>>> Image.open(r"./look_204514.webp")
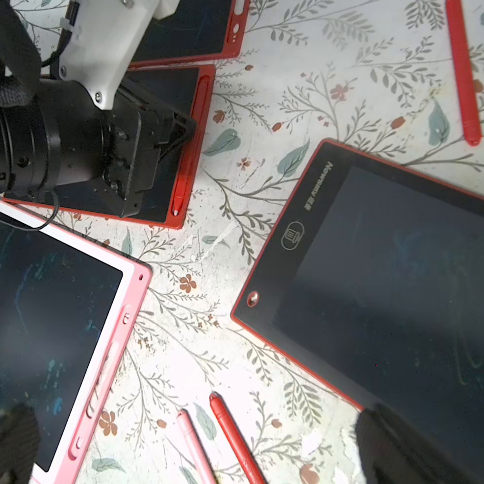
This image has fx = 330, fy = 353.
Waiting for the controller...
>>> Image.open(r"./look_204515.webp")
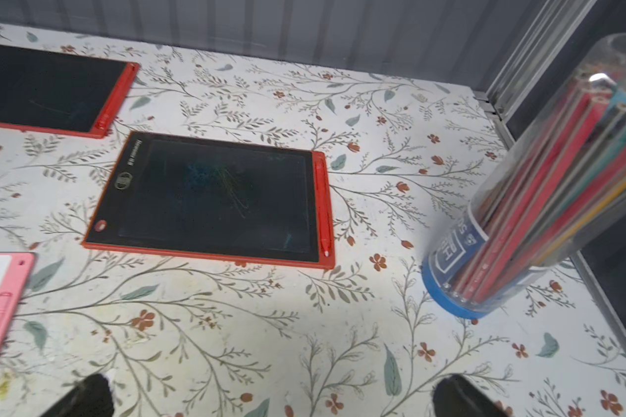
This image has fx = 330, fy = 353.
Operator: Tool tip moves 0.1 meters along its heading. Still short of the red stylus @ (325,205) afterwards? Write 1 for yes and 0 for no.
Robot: 1
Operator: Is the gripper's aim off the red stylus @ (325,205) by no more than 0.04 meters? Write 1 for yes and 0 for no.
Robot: 0
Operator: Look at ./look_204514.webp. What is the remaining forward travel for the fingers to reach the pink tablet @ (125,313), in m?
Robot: 0.158 meters.
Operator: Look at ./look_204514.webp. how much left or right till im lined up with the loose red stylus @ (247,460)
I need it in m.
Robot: 0.029 meters right.
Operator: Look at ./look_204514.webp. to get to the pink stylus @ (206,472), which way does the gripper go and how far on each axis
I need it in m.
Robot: 0.001 meters right, 0.150 meters down and 0.073 meters forward.
